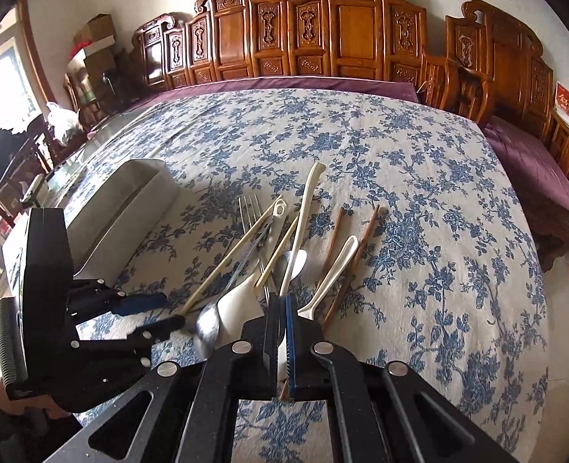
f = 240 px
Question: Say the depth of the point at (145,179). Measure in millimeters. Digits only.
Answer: 350

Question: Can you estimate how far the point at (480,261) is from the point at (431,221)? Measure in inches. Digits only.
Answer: 3.1

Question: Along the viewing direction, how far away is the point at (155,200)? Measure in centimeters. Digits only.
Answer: 28.6

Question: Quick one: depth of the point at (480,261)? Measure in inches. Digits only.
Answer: 7.9

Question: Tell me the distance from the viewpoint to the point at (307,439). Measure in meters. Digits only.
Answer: 0.129

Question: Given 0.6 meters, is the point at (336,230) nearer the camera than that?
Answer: Yes

